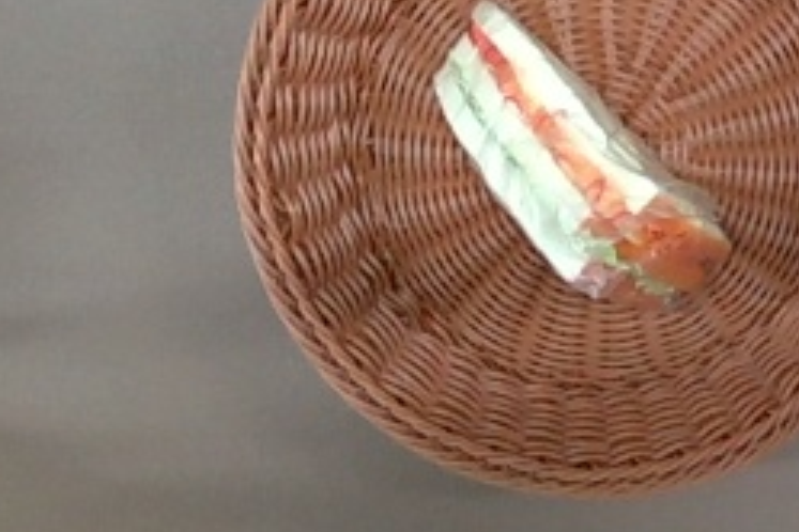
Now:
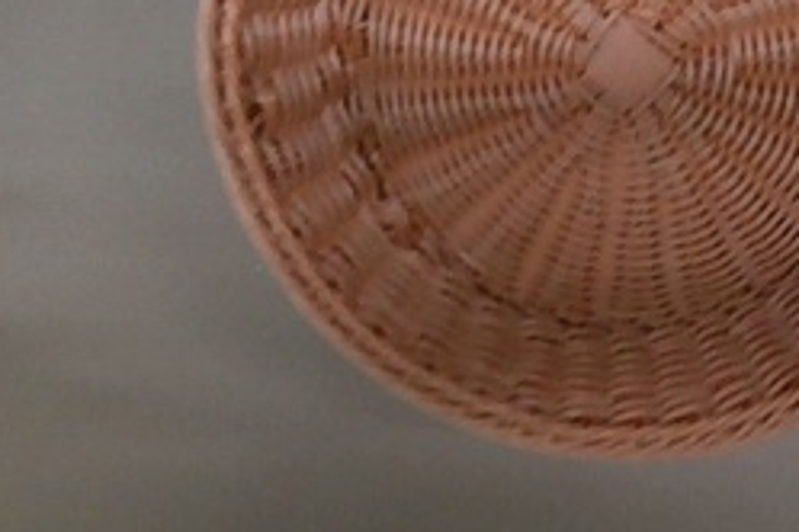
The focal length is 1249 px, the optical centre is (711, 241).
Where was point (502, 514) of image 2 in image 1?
out of view
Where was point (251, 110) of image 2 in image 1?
[281, 219]
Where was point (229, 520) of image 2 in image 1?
out of view
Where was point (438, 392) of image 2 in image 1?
[456, 451]
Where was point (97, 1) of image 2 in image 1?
[141, 142]
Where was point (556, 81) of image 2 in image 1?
hidden
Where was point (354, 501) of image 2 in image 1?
out of view
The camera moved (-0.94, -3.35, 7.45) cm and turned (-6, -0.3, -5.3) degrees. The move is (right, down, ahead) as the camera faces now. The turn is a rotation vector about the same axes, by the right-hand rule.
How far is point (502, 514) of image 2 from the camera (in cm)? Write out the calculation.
Match in image 1: out of view, so can't triangulate
Depth ≈ 55.5 cm
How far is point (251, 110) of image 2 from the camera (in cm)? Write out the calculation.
Match in image 1: (281, 219)
Lens distortion: small
Corrected for the turn = (281, 219) rotated by (6, 0.3, 5.3) degrees = (294, 48)
Parallax in y = 48 - 110 = -62 px
Pixels from centre = 48 - 241 = -193 px
Depth = (focal length · move down - pixels from centre · move ahead) / parallax = (1249 · (-3.35) - (-193) · 7.45) / (-62) = (-4184.15 - (-1437.85)) / (-62) = -2746.3 / (-62) = 44.3 cm
